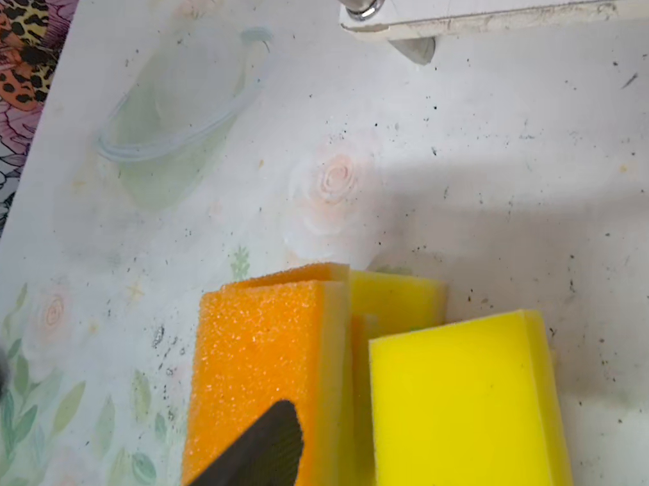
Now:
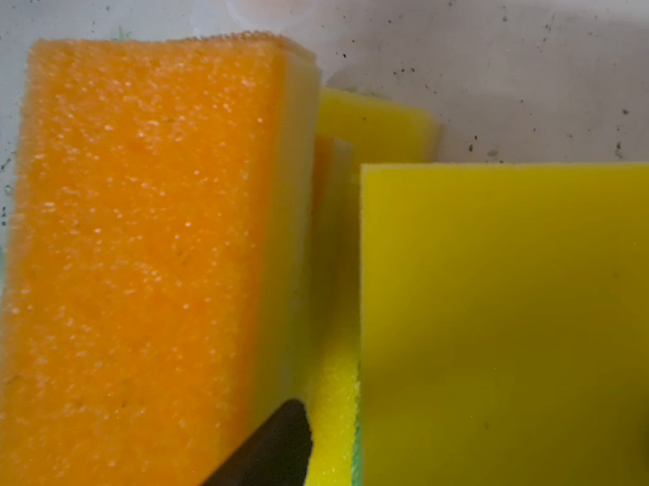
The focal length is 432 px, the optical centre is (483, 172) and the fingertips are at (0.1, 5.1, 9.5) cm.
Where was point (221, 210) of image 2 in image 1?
[293, 379]
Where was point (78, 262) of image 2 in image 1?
[222, 419]
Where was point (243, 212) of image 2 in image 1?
[304, 379]
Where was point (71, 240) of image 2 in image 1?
[219, 406]
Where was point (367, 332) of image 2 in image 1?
[379, 460]
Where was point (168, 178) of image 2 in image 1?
[267, 363]
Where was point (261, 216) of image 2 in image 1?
[314, 380]
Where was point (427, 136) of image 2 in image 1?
[435, 296]
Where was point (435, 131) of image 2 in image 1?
[442, 291]
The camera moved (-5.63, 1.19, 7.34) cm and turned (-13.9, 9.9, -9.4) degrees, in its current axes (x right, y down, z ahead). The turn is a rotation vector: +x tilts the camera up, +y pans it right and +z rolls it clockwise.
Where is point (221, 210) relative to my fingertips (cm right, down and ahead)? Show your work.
In image 1: (293, 379)
Lens distortion: small
Without the rotation = (293, 379) rotated by (13.9, -9.9, 9.4) degrees = (190, 236)
Disparity in x = 190 - 221 = -31 px
Pixels from centre = 190 - 483 = -293 px
Depth = (focal length × move right - pixels from centre × move ahead) / disparity = (432 × (-5.63) - (-293) × 7.34) / (-31) = (-2432.16 - (-2150.62)) / (-31) = -281.54 / (-31) = 9.1 cm
Right of the camera = (x - centre x) × depth / focal length = (221 - 483) × 9.1 / 432 = -5.5 cm
Down from the camera = (y - centre y) × depth / focal length = (210 - 172) × 9.1 / 432 = 0.8 cm
Offset = (right, down, depth) - fingertips = (-5.5, 0.8, 9.1) - (0.1, 5.1, 9.5) = (-5.6, -4.3, -0.4) cm
Between the fingers? no
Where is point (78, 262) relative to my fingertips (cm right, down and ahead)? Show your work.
In image 1: (222, 419)
Lens distortion: small
Without the rotation = (222, 419) rotated by (13.9, -9.9, 9.4) degrees = (108, 266)
Disparity in x = 108 - 78 = 30 px
Pixels from centre = 108 - 483 = -375 px
Depth = (focal length × move right - pixels from centre × move ahead) / disparity = (432 × (-5.63) - (-375) × 7.34) / 30 = (-2432.16 - (-2752.5)) / 30 = 320.34 / 30 = 10.7 cm
Right of the camera = (x - centre x) × depth / focal length = (78 - 483) × 10.7 / 432 = -10.0 cm
Down from the camera = (y - centre y) × depth / focal length = (262 - 172) × 10.7 / 432 = 2.2 cm
Offset = (right, down, depth) - fingertips = (-10.0, 2.2, 10.7) - (0.1, 5.1, 9.5) = (-10.1, -2.9, 1.2) cm
Between the fingers? no
